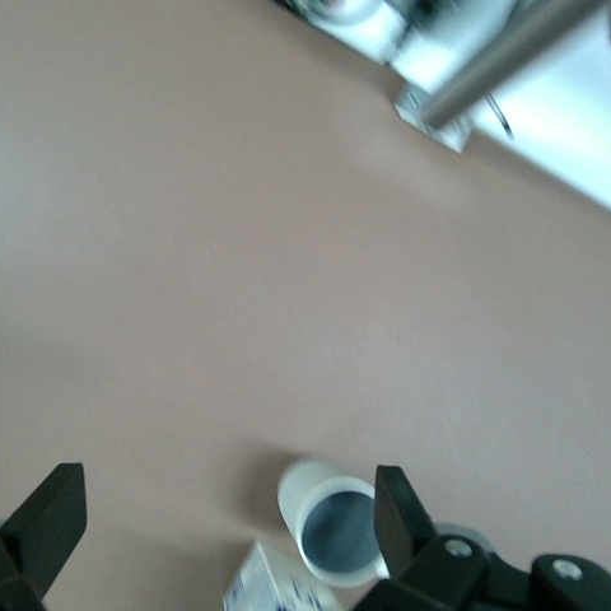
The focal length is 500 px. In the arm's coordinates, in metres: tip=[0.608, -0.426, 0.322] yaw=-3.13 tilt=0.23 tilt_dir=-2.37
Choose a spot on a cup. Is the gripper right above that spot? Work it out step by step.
Cup: at (329, 553)
Going straight down, the gripper lands at: (195, 399)
Gap right in the picture ≈ 0.115 m
Gap up in the picture ≈ -0.136 m
Picture right, in the arm's axes = (cos(yaw), sin(yaw)) = (cos(-3.13), sin(-3.13)) = (-1.000, -0.012)
Picture up, in the arm's axes = (-sin(yaw), cos(yaw)) = (0.012, -1.000)
Move = gap right × picture right + gap up × picture up = 0.115 × (-1.000, -0.012) + (-0.136) × (0.012, -1.000) = (-0.117, 0.135) m
New position = tip + move = (0.608, -0.426) + (-0.117, 0.135) = (0.491, -0.291) m
Length of the move = √((-0.117)² + 0.135²) = 0.179 m
Lined up (within 0.02 m)? 0.179 ≥ 0.02, so no
